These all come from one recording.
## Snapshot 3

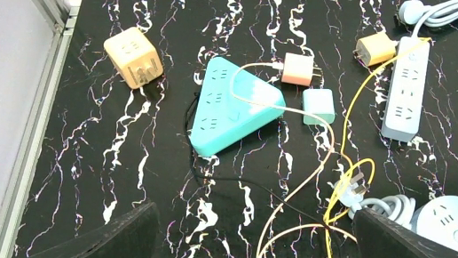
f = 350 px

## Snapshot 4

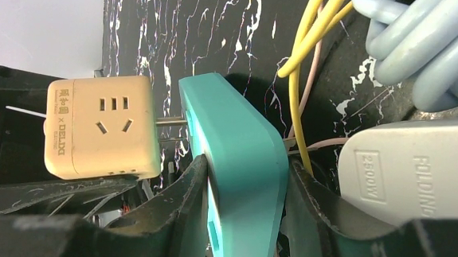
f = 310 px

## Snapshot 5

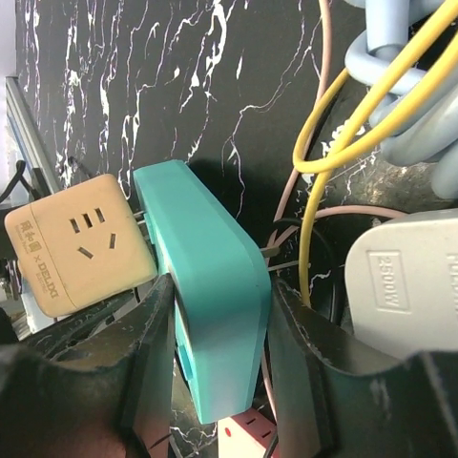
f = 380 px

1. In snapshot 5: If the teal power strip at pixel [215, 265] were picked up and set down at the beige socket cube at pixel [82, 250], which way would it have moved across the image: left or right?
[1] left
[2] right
1
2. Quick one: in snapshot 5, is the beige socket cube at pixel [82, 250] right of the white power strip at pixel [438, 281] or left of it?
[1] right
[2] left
2
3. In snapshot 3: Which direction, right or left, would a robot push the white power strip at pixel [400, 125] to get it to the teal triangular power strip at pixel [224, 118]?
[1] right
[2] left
2
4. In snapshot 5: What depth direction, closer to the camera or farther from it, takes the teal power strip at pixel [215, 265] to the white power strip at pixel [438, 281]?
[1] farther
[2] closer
2
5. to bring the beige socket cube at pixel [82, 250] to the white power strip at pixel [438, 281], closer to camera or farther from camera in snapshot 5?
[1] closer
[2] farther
1
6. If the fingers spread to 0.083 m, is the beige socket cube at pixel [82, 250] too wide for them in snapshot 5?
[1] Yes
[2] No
2
